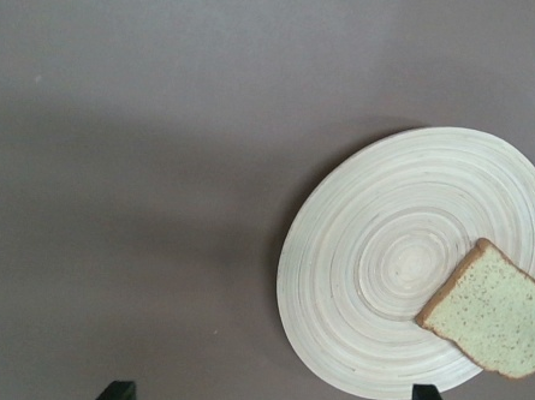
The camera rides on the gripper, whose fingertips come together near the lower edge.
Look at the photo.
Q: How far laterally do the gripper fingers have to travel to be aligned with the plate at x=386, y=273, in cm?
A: Approximately 9.5 centimetres right.
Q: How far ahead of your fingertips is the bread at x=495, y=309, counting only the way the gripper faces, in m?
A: 0.319 metres.
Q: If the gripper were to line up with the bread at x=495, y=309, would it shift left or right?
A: That's right.
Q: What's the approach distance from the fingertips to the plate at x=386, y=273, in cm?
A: Something like 32.4 centimetres.
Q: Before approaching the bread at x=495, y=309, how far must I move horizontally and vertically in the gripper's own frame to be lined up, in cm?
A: Move the gripper 21.0 centimetres right and 6.3 centimetres down.
